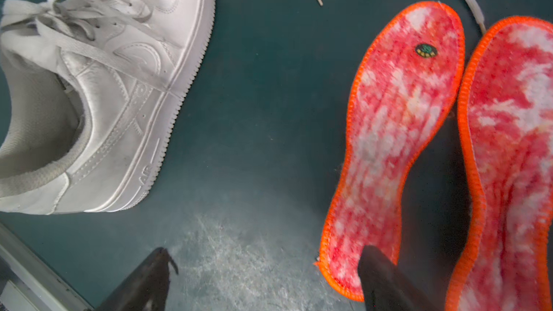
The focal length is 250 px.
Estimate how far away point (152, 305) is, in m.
0.08
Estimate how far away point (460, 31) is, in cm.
21.1
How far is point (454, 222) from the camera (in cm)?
18.8
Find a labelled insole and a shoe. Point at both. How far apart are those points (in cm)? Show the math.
Labelled insole: pixel (410, 72), depth ≈ 21.1 cm
Shoe: pixel (118, 39), depth ≈ 20.1 cm
Offset across the image ≈ 24.6 cm
Depth offset = 21.1 − 20.1 = 1.0 cm
Distance = √(offset across the image² + depth offset²) = √(24.6² + 1.0²) = 24.6 cm
